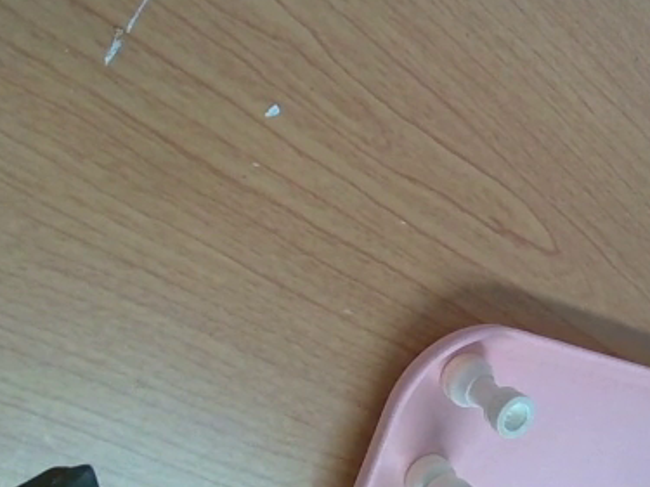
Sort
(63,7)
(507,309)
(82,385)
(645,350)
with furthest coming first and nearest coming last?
(645,350), (507,309), (82,385), (63,7)

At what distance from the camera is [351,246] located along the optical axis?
19.7 cm

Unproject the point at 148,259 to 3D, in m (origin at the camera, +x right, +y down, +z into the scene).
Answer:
(-0.044, 0.004, 0.179)

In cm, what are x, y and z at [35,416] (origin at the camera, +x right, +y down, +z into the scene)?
(-7.2, 4.4, 17.9)

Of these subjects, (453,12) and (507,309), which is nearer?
(453,12)

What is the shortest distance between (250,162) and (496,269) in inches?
3.47

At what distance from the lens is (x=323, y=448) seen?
0.210 metres

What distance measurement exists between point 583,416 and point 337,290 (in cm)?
11.5

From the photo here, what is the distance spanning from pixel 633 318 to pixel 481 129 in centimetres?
10.2

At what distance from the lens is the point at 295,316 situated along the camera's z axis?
0.645 ft

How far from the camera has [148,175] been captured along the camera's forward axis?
0.174 m

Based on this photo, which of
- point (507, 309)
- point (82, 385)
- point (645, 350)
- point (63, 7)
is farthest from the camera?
point (645, 350)

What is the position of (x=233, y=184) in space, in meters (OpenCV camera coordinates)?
(-0.023, -0.015, 0.182)

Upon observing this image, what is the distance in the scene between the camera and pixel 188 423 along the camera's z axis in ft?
0.634

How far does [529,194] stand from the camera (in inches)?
8.45

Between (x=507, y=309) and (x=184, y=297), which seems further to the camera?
(x=507, y=309)

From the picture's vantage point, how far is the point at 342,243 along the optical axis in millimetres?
196

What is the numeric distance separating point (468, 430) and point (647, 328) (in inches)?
3.33

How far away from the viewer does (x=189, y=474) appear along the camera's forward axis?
0.646 ft

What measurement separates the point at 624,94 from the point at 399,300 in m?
0.103

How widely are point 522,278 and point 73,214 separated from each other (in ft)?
0.449

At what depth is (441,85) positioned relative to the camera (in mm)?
195

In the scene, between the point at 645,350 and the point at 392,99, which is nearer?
the point at 392,99
